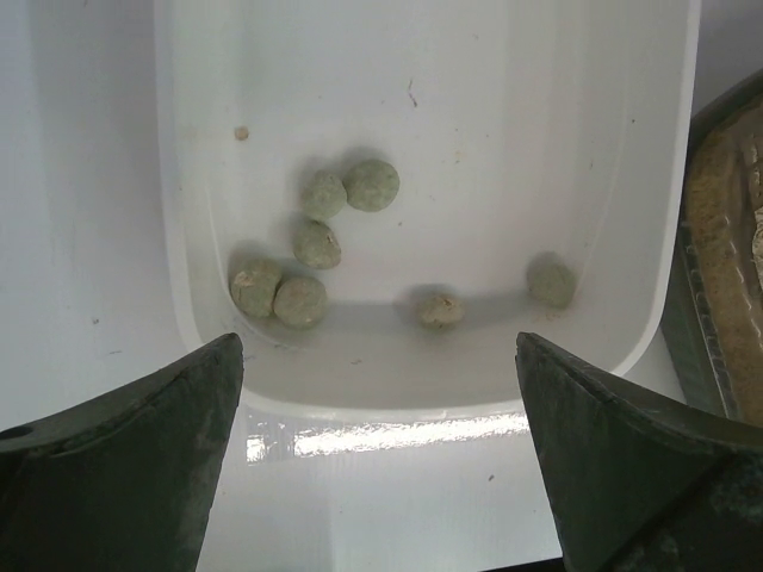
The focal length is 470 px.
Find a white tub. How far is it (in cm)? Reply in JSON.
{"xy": [528, 119], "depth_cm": 32.0}
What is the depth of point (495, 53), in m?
0.309
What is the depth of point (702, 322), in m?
0.310
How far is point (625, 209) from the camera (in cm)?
29.5
